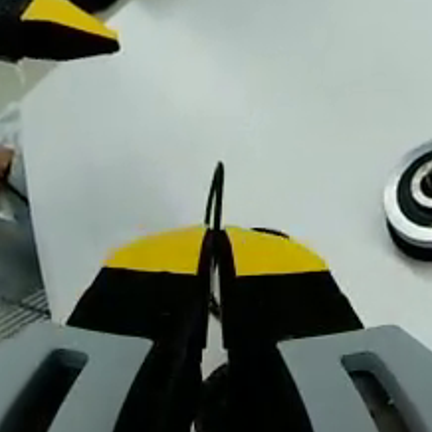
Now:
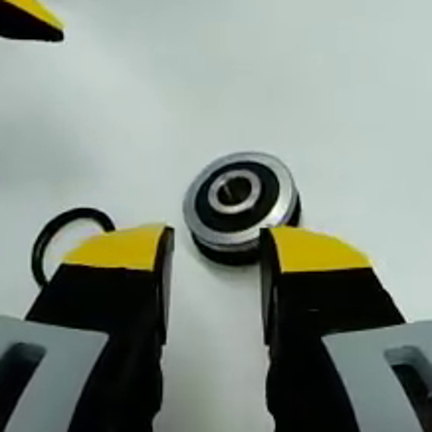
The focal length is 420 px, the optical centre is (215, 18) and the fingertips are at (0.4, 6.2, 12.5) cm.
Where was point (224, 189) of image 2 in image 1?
[426, 180]
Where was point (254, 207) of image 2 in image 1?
out of view
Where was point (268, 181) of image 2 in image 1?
out of view
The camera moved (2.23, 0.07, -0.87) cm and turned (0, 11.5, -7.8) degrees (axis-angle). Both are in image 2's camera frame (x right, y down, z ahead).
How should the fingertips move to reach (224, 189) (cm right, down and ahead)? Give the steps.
In image 1: (426, 180)
Lens distortion: too large to triangulate
Depth ≈ 14.2 cm
Right of the camera ≈ 0.4 cm
Down from the camera ≈ 6.1 cm
Offset = (right, down, depth) - fingertips = (0.4, 6.1, 14.2) - (0.4, 6.2, 12.5) = (0.0, -0.1, 1.7) cm
Between the fingers? no
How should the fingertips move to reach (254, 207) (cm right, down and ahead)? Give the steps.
In image 1: out of view, so can't triangulate
Depth ≈ 13.1 cm
Right of the camera ≈ 1.3 cm
Down from the camera ≈ 6.3 cm
Offset = (right, down, depth) - fingertips = (1.3, 6.3, 13.1) - (0.4, 6.2, 12.5) = (0.9, 0.1, 0.6) cm
Between the fingers? maybe
